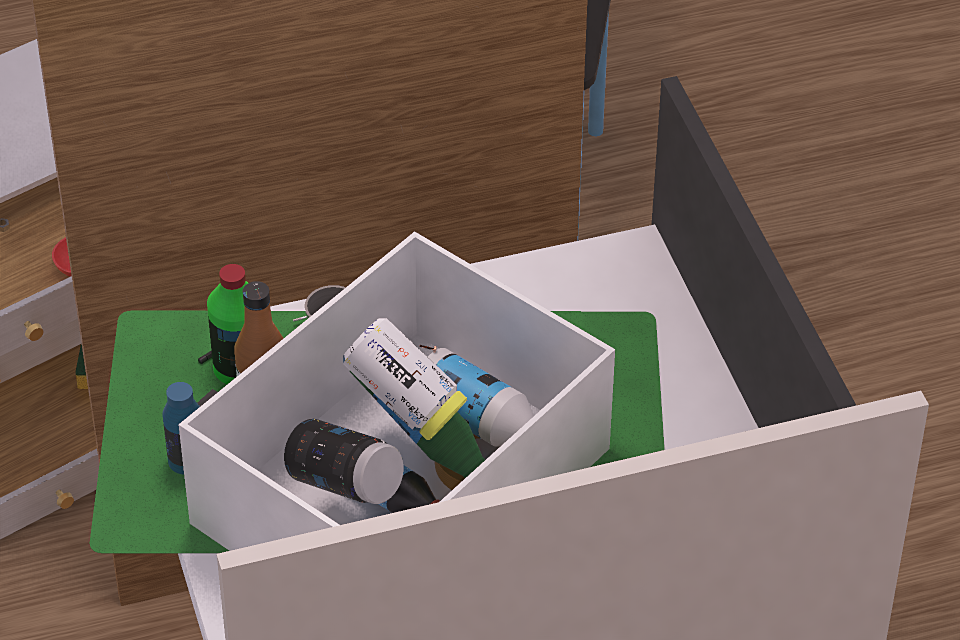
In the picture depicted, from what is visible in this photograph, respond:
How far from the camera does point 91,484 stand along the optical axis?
4.354 m

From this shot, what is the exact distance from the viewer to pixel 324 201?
3746mm

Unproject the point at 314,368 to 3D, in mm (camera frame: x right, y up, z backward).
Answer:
(-193, -57, -3174)

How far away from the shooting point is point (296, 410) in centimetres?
318.7

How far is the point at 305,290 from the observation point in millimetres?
3856

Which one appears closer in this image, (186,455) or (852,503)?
(852,503)

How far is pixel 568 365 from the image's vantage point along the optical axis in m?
3.157

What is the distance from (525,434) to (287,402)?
1.037 ft

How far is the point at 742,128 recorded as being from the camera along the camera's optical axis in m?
4.999

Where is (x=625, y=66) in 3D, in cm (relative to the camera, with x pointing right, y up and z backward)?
(27.4, 47.7, -511.9)

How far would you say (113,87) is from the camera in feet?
11.458

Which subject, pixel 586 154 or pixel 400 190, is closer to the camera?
pixel 400 190

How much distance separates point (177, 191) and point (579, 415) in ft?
2.654

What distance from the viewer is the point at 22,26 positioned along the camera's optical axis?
519.3cm

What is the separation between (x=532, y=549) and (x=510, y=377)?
1.877 ft

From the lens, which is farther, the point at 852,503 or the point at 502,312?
the point at 502,312

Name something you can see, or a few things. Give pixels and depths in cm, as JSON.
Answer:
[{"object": "jar", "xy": [343, 461], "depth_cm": 300.2}]

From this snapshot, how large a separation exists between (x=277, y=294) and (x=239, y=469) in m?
0.895
